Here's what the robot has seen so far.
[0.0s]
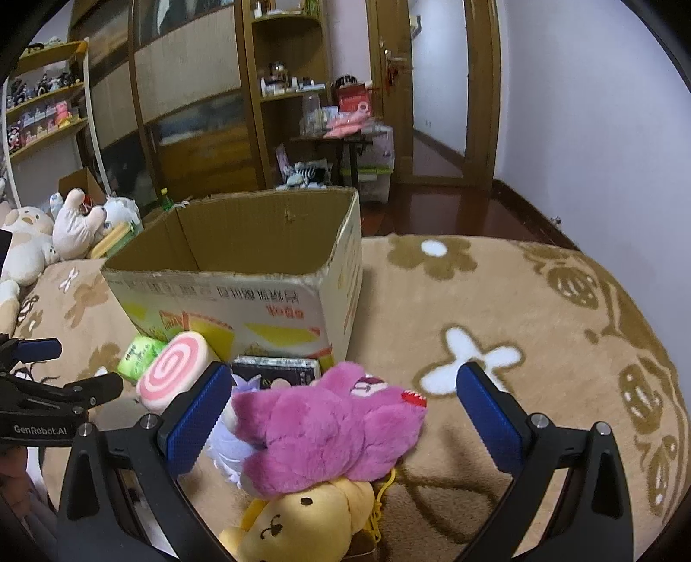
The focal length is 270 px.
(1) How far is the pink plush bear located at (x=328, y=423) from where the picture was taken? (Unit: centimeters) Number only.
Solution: 11.1
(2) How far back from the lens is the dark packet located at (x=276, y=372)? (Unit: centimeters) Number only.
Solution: 17.3
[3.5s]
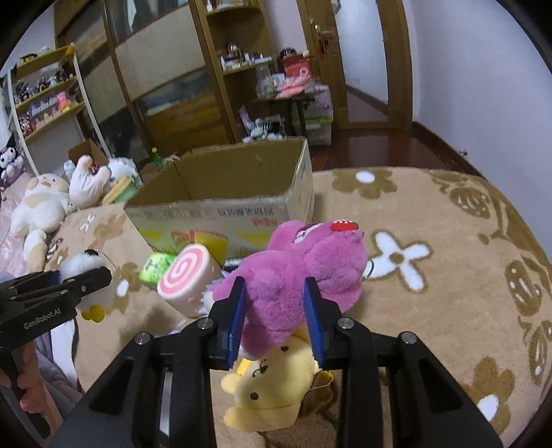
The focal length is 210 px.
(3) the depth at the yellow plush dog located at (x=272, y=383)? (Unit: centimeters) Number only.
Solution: 12.6
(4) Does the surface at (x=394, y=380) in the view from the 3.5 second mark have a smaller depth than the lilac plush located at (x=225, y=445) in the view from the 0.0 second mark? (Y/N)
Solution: Y
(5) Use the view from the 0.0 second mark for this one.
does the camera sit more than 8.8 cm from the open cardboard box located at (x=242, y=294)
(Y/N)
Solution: Y
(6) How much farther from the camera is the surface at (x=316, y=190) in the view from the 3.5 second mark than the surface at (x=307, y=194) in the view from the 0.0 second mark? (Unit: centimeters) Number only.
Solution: 10.1
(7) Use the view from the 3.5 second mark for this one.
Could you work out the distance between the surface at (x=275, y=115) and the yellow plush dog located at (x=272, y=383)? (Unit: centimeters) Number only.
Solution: 151.5
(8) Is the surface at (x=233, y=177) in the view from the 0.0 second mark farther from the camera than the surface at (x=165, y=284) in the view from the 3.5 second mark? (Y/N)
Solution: Y
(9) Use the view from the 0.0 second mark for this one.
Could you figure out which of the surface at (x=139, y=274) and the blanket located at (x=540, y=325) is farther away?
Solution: blanket located at (x=540, y=325)
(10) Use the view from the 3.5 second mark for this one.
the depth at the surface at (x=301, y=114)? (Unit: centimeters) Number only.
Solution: 109.5
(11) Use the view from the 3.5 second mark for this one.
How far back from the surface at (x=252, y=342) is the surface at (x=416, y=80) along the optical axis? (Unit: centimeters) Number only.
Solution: 110.9
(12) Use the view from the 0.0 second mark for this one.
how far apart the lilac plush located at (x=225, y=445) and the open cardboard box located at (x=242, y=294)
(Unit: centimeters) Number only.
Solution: 9.6
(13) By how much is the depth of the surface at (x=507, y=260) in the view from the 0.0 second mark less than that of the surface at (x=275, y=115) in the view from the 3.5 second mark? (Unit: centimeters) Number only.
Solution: 103.7
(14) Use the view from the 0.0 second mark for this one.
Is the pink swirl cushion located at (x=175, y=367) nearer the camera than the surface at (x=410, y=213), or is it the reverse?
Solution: pink swirl cushion located at (x=175, y=367)
